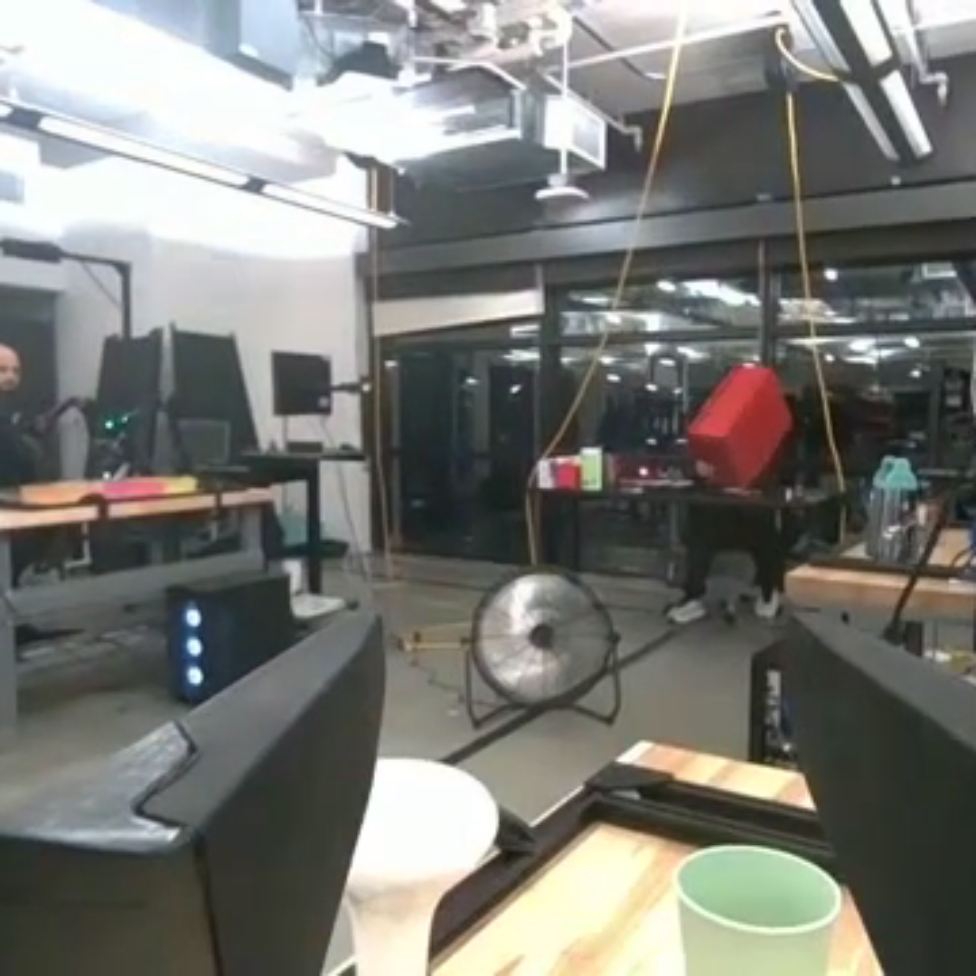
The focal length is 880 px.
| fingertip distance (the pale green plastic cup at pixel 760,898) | 41.9 cm |
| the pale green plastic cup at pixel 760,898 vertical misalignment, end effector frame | down by 30.2 cm |
